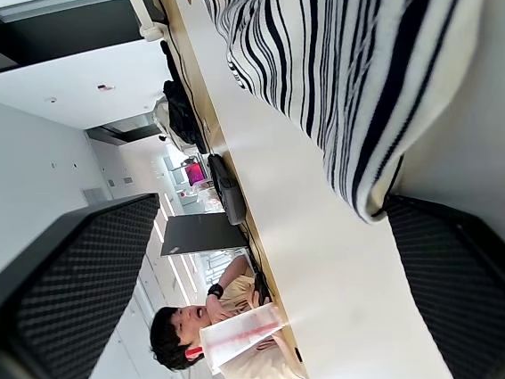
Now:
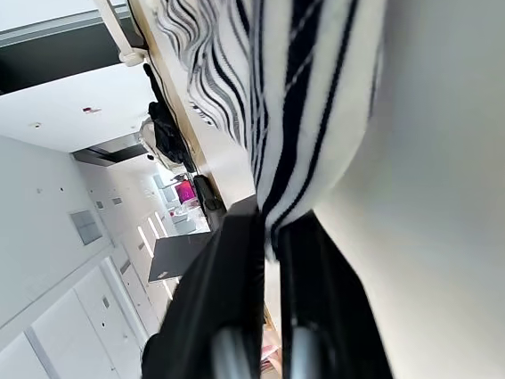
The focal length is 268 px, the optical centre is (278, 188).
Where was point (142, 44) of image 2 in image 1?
[163, 19]
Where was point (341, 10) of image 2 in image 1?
out of view
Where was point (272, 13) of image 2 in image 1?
out of view
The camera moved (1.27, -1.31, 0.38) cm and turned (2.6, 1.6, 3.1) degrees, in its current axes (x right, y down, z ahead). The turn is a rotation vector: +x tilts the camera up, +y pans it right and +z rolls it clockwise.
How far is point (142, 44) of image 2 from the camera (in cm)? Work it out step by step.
In image 1: (163, 19)
Lens distortion: small
With the camera's turn undone = (163, 19) rotated by (-2.6, -1.6, -3.1) degrees = (149, 40)
Shift in x = 149 - 142 = 7 px, too small to triangulate
Estimated depth: about 66.7 cm
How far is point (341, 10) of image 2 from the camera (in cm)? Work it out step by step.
In image 1: out of view, so can't triangulate
Estimated depth: about 4.5 cm
